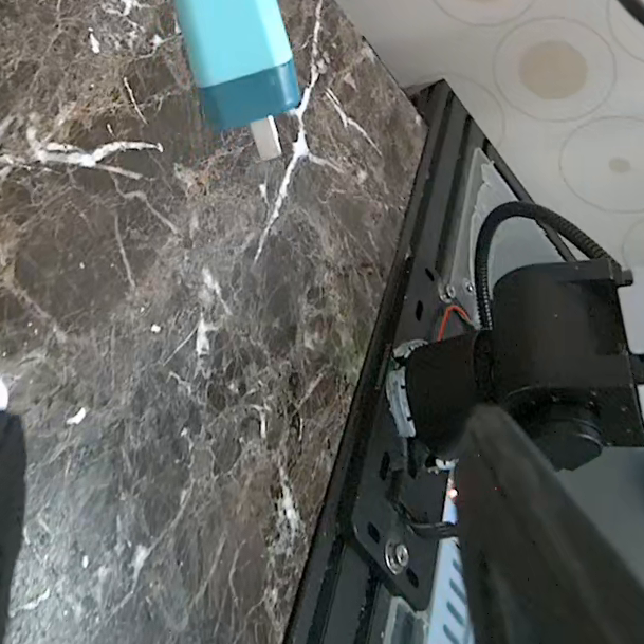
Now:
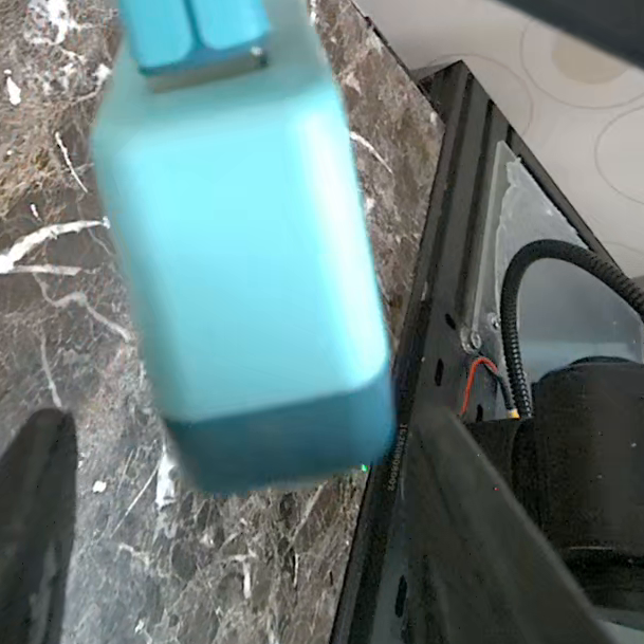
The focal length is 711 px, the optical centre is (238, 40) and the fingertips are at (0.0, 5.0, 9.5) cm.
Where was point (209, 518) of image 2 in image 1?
[235, 373]
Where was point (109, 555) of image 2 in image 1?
[162, 377]
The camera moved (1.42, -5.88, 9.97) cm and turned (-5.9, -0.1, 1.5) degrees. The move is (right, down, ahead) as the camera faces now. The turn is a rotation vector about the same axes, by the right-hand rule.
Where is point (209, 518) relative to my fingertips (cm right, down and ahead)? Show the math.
Same point in image 1: (235, 373)
Lens distortion: small
Corrected for the turn = (235, 373) rotated by (5.9, 0.1, -1.5) degrees = (244, 288)
Disparity in y = 288 − 518 = -230 px
Pixels from centre = 288 − 40 = 248 px
Depth = (focal length × move down − pixels from centre × move ahead) / disparity = (711 × (-5.88) − 248 × 9.97) / (-230) = (-4180.68 − 2472.56) / (-230) = -6653.24 / (-230) = 28.9 cm
Right of the camera ≈ -1.2 cm
Down from the camera ≈ 18.2 cm
From the fingertips = (right, down, depth) − fingertips = (-1.2, 18.2, 28.9) − (0.0, 5.0, 9.5) = (-1.2, 13.2, 19.4) cm
Between the fingers? no
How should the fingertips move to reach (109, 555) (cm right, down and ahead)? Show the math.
Same point in image 1: (162, 377)
Lens distortion: small
Corrected for the turn = (162, 377) rotated by (5.9, 0.1, -1.5) degrees = (174, 293)
Disparity in y = 293 − 555 = -262 px
Pixels from centre = 293 − 40 = 253 px
Depth = (focal length × move down − pixels from centre × move ahead) / disparity = (711 × (-5.88) − 253 × 9.97) / (-262) = (-4180.68 − 2522.41) / (-262) = -6703.09 / (-262) = 25.6 cm
Right of the camera ≈ -4.6 cm
Down from the camera ≈ 17.4 cm
From the fingertips = (right, down, depth) − fingertips = (-4.6, 17.4, 25.6) − (0.0, 5.0, 9.5) = (-4.6, 12.4, 16.1) cm
Between the fingers? no
